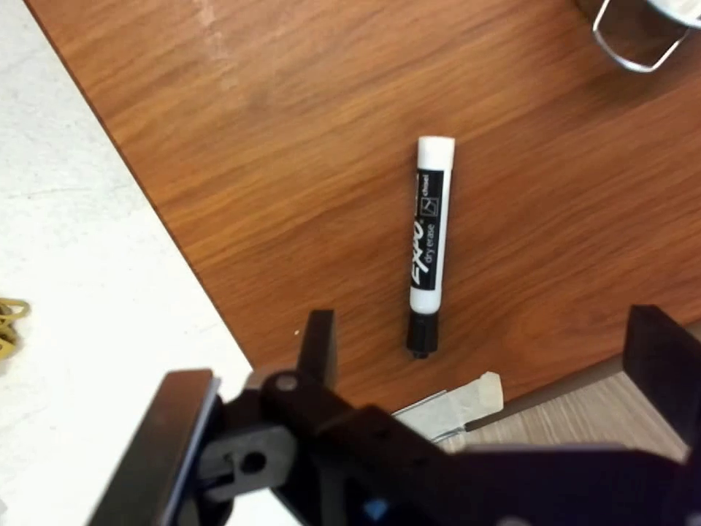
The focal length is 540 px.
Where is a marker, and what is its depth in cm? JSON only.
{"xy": [437, 147], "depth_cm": 26.5}
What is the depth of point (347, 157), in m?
0.280
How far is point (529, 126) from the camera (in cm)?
27.4
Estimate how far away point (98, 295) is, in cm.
107.3
